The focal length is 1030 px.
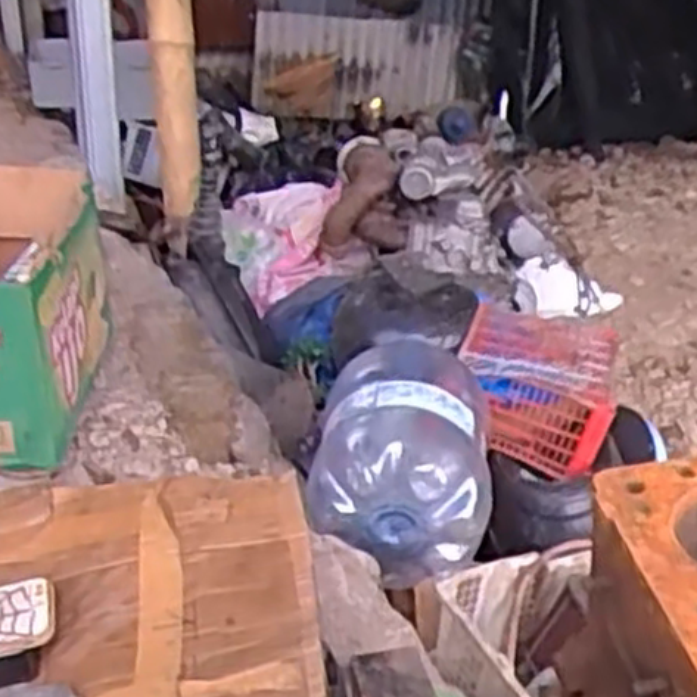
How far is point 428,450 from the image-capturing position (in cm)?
135.9

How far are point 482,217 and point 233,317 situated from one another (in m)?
0.507

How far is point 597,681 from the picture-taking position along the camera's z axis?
54.1 cm

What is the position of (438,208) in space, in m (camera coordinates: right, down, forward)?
(0.170, -0.265, 1.970)

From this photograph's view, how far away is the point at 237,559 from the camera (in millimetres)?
1043

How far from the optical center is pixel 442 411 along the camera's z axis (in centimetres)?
134.4

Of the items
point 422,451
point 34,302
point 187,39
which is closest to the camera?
point 34,302

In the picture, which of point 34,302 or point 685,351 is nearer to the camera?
point 34,302

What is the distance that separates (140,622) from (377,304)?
855 mm

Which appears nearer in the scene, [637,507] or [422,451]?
[637,507]

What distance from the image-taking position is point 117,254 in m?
1.798

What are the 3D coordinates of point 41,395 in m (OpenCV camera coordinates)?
(-0.337, 0.052, 1.129)

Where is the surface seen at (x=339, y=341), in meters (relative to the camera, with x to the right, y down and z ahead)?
(-0.016, -0.013, 1.816)

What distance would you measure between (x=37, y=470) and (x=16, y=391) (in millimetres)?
120

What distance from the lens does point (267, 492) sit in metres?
1.122

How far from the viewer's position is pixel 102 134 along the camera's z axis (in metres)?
1.942

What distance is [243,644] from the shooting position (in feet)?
3.116

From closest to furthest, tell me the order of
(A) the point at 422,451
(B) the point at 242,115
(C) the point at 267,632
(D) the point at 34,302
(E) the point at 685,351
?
(C) the point at 267,632 < (D) the point at 34,302 < (A) the point at 422,451 < (B) the point at 242,115 < (E) the point at 685,351

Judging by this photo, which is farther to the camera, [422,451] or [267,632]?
[422,451]

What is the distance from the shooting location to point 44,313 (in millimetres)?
1139

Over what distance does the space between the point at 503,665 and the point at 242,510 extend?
0.388 metres

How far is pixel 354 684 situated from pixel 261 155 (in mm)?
1682

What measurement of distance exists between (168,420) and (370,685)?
1.697 feet
